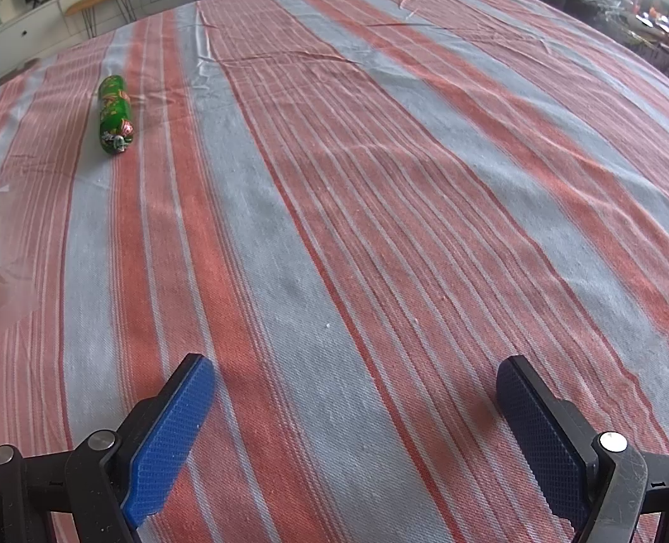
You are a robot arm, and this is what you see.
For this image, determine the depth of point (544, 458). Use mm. 73 mm
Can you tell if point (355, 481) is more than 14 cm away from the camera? no
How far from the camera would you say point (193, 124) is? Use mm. 194 mm
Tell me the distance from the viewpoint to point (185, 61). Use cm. 25 cm
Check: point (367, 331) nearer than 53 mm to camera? no
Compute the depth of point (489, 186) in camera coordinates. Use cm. 16 cm
